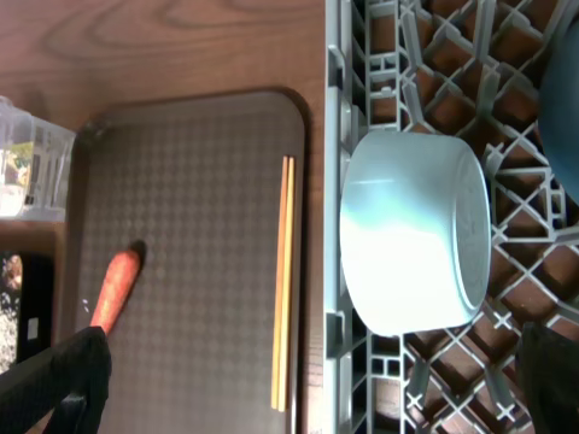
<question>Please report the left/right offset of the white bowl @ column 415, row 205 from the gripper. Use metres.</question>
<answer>Right by 0.044 metres</answer>
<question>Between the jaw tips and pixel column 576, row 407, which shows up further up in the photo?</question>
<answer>The jaw tips</answer>
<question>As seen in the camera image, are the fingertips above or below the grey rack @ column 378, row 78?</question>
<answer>Below</answer>
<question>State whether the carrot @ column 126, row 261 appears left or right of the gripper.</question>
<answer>Left</answer>
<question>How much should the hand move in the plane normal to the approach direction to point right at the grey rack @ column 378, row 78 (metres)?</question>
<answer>Right by 0.054 metres, up by 0.036 metres</answer>
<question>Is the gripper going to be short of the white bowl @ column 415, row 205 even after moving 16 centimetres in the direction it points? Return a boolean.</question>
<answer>False</answer>
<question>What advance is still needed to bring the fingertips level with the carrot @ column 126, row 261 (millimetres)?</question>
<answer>289 millimetres</answer>
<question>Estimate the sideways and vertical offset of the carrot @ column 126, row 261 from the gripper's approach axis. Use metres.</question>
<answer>Left by 0.208 metres, down by 0.149 metres</answer>
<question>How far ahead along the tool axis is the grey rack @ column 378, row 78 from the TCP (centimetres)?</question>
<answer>30.9 centimetres</answer>
